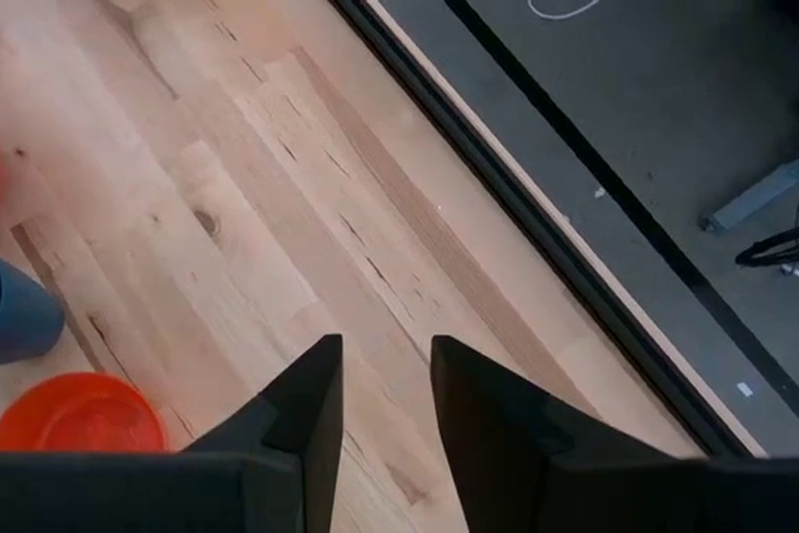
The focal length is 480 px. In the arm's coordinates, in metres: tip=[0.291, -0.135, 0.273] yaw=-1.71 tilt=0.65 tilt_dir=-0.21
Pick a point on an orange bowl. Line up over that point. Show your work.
Orange bowl: at (83, 412)
Spot straight below the gripper: (336, 396)
Offset right in the image ≈ -0.192 m
Offset up in the image ≈ -0.013 m
Image right, in the arm's axes = (cos(yaw), sin(yaw)) = (cos(-1.71), sin(-1.71)) = (-0.139, -0.990)
Image up, in the arm's axes = (-sin(yaw), cos(yaw)) = (0.990, -0.139)
Move = offset right × image right + offset up × image up = -0.192 × (-0.139, -0.990) + (-0.013) × (0.990, -0.139) = (0.014, 0.192) m
Target = tip + move = (0.291, -0.135) + (0.014, 0.192) = (0.305, 0.057) m
Distance to move = √(0.014² + 0.192²) = 0.193 m
Lined up before moving (within 0.02 m)? 0.193 ≥ 0.02, so no
